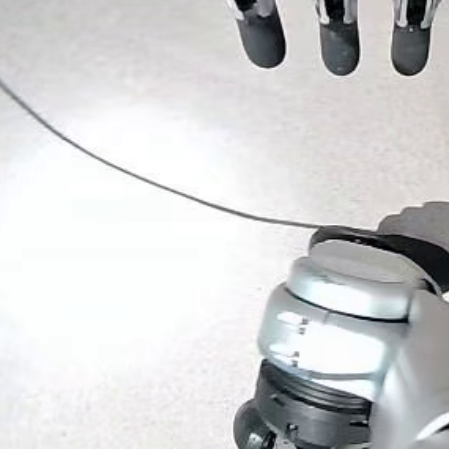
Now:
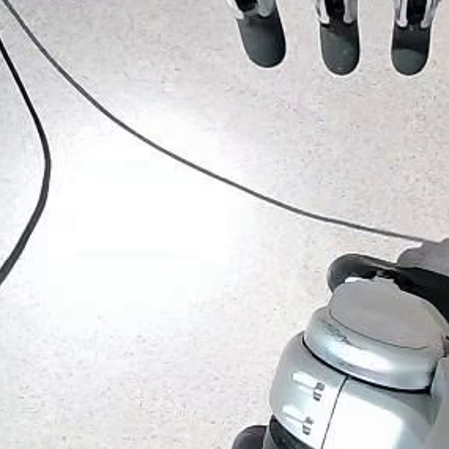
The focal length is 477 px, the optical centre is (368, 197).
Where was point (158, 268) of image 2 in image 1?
[138, 260]
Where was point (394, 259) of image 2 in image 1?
[374, 227]
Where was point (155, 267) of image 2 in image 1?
[134, 259]
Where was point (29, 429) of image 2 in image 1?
[28, 429]
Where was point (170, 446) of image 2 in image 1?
[170, 430]
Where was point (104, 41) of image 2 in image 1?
[58, 41]
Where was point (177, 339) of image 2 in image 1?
[164, 327]
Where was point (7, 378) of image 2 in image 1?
[0, 383]
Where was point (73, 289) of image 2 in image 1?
[55, 289]
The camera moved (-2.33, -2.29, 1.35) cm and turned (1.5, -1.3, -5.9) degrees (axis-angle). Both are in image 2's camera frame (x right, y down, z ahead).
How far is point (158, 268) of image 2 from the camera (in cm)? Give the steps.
Same point in image 1: (138, 260)
Lens distortion: small
Corrected for the turn = (138, 260) rotated by (-1.5, 1.3, 5.9) degrees = (145, 249)
Parallax in y = 249 - 268 = -19 px
Pixels from centre = 249 - 197 = 52 px
Depth = (focal length · move down - pixels from centre · move ahead) / parallax = (477 · (-2.29) - 52 · 1.35) / (-19) = (-1092.33 - 70.2) / (-19) = -1162.53 / (-19) = 61.2 cm
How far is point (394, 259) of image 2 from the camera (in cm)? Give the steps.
Same point in image 1: (374, 227)
Lens distortion: small
Corrected for the turn = (374, 227) rotated by (-1.5, 1.3, 5.9) degrees = (381, 241)
Parallax in y = 241 - 259 = -18 px
Pixels from centre = 241 - 197 = 44 px
Depth = (focal length · move down - pixels from centre · move ahead) / parallax = (477 · (-2.29) - 44 · 1.35) / (-18) = (-1092.33 - 59.4) / (-18) = -1151.73 / (-18) = 64.0 cm
